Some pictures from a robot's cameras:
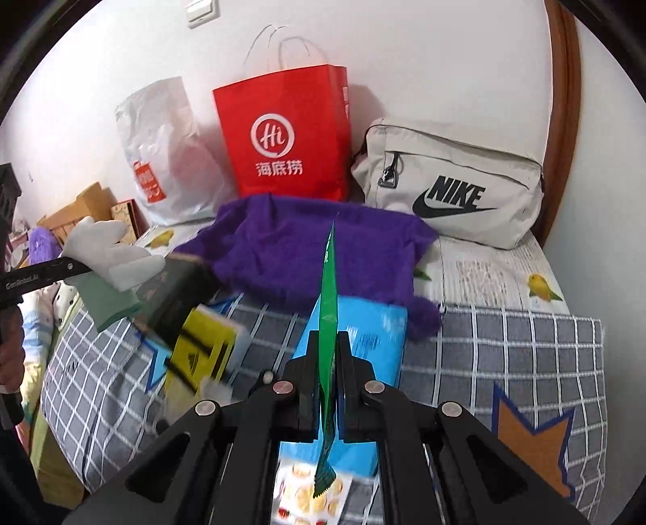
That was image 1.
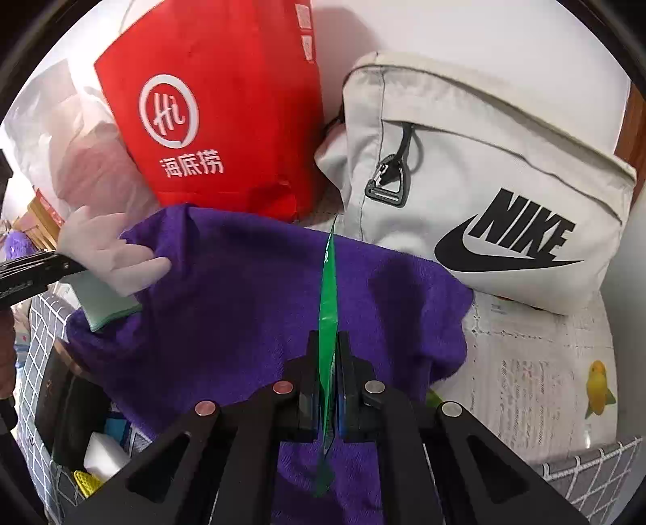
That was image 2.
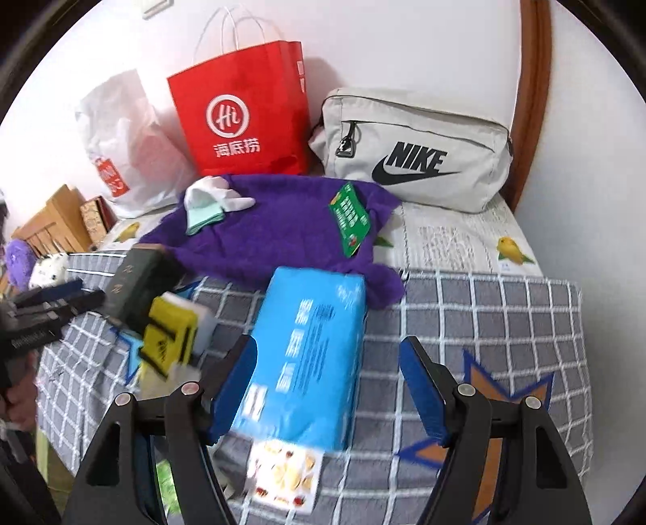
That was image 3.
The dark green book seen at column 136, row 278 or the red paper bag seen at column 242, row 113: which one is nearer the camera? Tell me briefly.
It looks like the dark green book is nearer.
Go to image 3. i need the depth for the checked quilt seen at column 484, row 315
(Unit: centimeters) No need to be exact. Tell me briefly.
Its depth is about 24 centimeters.
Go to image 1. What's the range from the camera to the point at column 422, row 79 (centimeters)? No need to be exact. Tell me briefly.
Close to 35 centimeters.
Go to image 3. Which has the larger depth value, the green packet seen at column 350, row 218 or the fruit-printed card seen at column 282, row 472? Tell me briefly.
The green packet is the farther one.
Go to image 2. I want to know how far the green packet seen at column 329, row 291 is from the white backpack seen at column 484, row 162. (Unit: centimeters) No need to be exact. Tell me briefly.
About 14 centimeters.
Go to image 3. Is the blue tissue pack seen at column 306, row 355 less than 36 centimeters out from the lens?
yes
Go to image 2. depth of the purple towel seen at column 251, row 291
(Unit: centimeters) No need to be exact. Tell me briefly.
I'd say 22 centimeters.
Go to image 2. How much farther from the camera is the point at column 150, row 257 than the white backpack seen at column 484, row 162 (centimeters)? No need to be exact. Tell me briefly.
4 centimeters behind.
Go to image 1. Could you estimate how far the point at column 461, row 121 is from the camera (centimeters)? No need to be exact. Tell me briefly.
That's 39 centimeters.
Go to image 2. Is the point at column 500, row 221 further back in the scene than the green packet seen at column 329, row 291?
yes
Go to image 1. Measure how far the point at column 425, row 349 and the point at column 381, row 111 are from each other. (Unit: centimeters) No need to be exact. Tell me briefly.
Looks like 45 centimeters.
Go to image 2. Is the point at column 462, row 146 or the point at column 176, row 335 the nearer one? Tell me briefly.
Going with the point at column 462, row 146.
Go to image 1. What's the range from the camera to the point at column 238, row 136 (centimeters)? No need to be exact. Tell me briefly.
40 centimeters or so.
